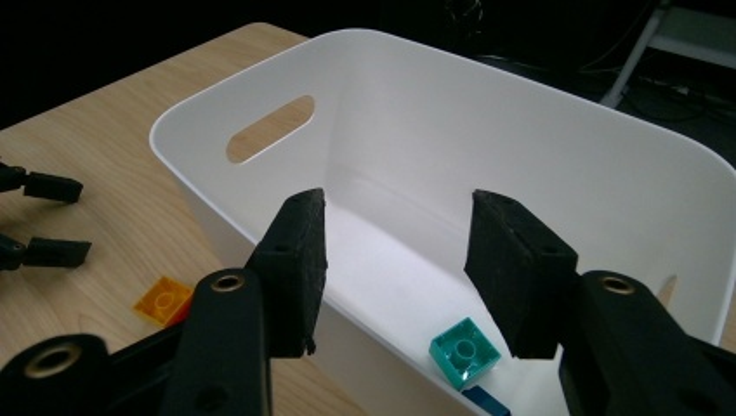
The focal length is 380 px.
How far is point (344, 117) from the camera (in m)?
0.324
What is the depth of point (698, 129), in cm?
151.3
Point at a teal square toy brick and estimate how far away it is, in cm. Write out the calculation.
Pixel: (466, 352)
Edge pixels: (441, 369), (483, 336)
Span in the image = √((483 − 441)² + (369 − 336)²) = 53 px
Actual span ≈ 3.5 cm
Distance = focal length × actual span / span in the image = 380 × 3.5 / 53 = 25.1 cm
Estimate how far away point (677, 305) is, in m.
0.162
